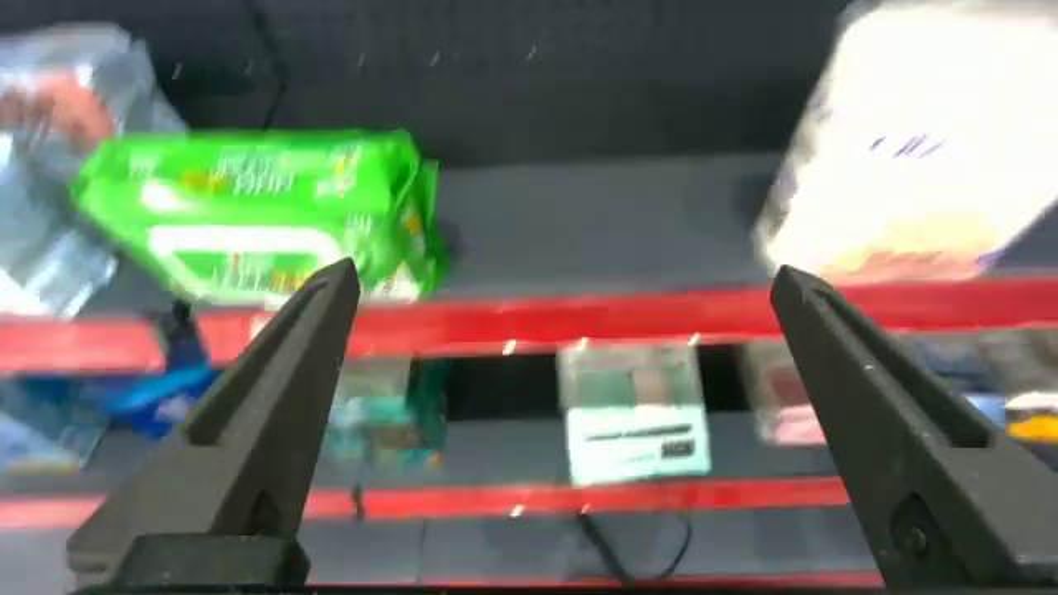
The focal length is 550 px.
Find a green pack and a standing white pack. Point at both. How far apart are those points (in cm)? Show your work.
Green pack: pixel (248, 209), depth ~ 29.8 cm
Standing white pack: pixel (918, 157), depth ~ 28.2 cm
Offset across the image ~ 35.8 cm
Depth offset = 29.8 - 28.2 = 1.6 cm
Straight-line distance = sqrt(offset across the image**2 + depth offset**2) = sqrt(35.8**2 + 1.6**2) = 35.8 cm
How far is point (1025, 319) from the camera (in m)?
0.354
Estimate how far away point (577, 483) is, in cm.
68.5
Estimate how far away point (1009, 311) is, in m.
0.351
